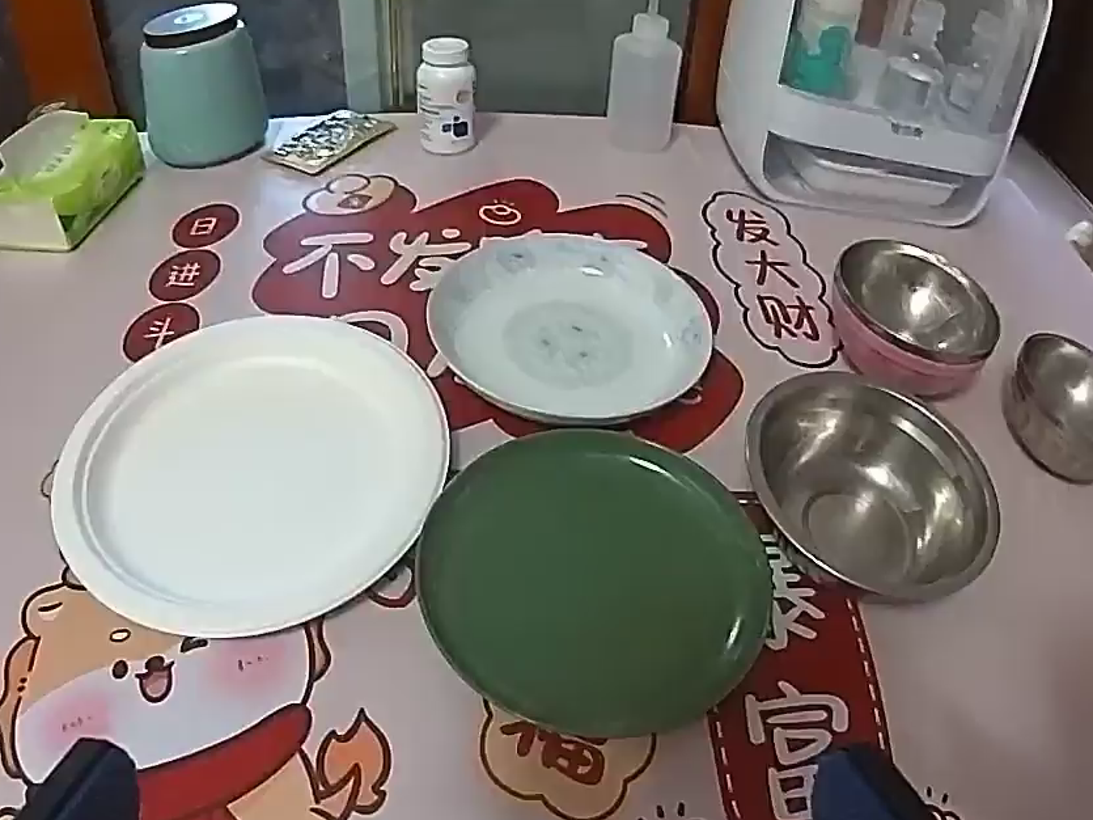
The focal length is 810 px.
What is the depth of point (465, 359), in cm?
48.8
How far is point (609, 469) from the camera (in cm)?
43.3
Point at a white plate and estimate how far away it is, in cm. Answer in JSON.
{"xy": [251, 472], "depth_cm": 45.0}
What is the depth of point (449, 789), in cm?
34.5
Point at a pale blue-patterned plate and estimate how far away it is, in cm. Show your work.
Position in the image: (568, 332)
Edge pixels: (431, 328), (714, 328)
Apparent span = 714 − 431 = 283 px
True span ≈ 18.0 cm
Depth = focal length × true span ÷ apparent span = 810 × 18.0 ÷ 283 = 51.5 cm
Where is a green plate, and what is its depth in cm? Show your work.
Position in the image: (594, 577)
Edge pixels: (429, 517), (761, 652)
Apparent span = √((761 − 429)² + (652 − 517)²) = 358 px
True span ≈ 17.9 cm
Depth = focal length × true span ÷ apparent span = 810 × 17.9 ÷ 358 = 40.5 cm
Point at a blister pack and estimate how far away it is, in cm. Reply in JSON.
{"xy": [330, 142], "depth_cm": 67.6}
